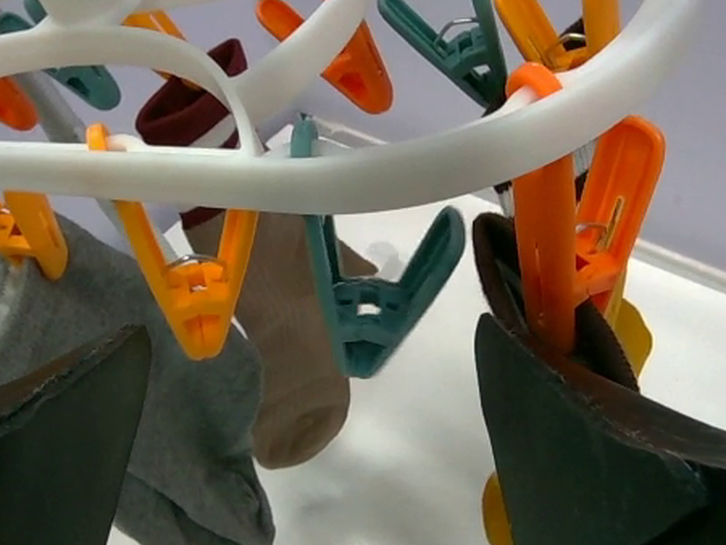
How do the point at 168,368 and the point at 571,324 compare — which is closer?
the point at 571,324

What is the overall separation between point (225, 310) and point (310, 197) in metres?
0.07

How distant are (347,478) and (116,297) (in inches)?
12.97

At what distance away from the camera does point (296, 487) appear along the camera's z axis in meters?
0.52

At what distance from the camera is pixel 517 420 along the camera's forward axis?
12.0 centimetres

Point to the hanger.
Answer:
[346, 184]

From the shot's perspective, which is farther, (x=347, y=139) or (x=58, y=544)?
(x=347, y=139)

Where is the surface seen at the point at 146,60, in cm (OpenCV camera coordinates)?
(-5.4, -5.3, 15.5)

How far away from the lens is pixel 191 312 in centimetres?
16.5

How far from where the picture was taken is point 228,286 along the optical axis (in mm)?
164

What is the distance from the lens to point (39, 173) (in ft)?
0.42

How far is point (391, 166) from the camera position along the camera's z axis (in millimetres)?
103

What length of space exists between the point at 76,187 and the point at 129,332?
3.2 cm

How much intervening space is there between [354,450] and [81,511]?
0.43 meters

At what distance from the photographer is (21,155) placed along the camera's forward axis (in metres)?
0.13

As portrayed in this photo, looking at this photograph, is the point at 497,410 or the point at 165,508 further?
the point at 165,508

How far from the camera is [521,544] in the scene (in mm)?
119

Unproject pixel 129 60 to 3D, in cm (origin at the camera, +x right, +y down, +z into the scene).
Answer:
(-5.9, -5.4, 15.7)
